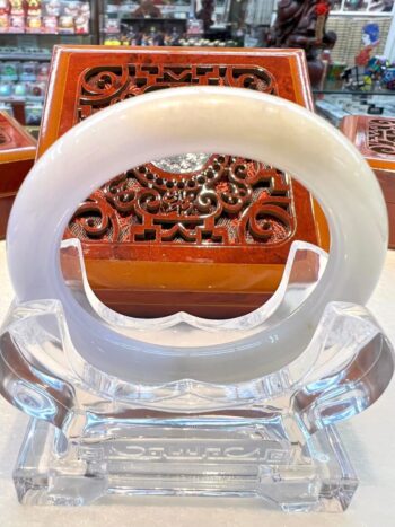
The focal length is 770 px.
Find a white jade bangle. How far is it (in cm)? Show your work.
Location: (200, 134)
Opposite edges: (7, 236), (383, 202)
Size in pixels = √((383 − 7)² + (236 − 202)²) = 378 px
Actual size ≈ 7.0 cm
Distance = focal length × actual size ÷ size in pixels = 770 × 7.0 ÷ 378 = 14.3 cm
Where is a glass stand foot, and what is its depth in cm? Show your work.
Location: (186, 464)
Opposite edges: (17, 464), (352, 471)
Size in pixels = √((352 − 17)² + (471 − 464)²) = 335 px
Actual size ≈ 6.9 cm
Distance = focal length × actual size ÷ size in pixels = 770 × 6.9 ÷ 335 = 15.9 cm
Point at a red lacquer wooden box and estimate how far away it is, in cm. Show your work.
Location: (176, 225)
Opposite edges: (129, 49), (233, 315)
Size in pixels = √((233 − 129)² + (315 − 49)²) = 286 px
Actual size ≈ 7.9 cm
Distance = focal length × actual size ÷ size in pixels = 770 × 7.9 ÷ 286 = 21.3 cm
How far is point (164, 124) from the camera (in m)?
0.14
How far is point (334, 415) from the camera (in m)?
0.15
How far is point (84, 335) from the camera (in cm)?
16.1
